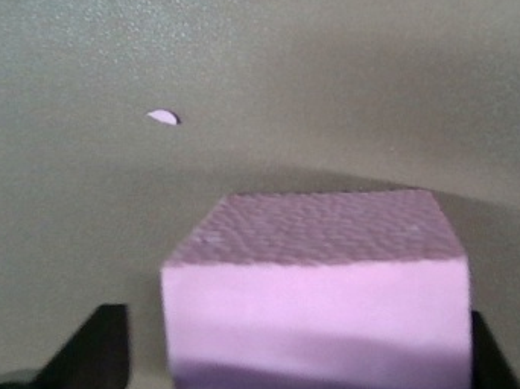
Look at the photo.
jaw alignment to the pink block near (313, 268)	Right: 0.8 centimetres, then up: 3.9 centimetres
the pink block near (313, 268) depth value	11.1 centimetres
